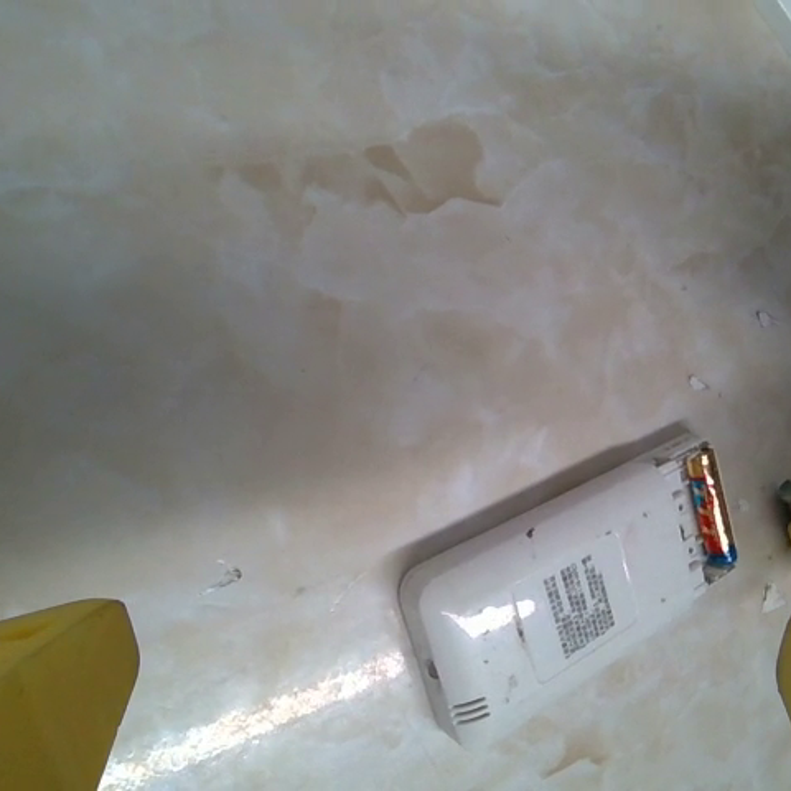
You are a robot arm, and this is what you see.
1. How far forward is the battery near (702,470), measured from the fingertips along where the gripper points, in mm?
About 126 mm, forward only.
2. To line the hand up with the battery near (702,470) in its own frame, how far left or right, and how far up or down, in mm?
Move 87 mm right and 50 mm down.
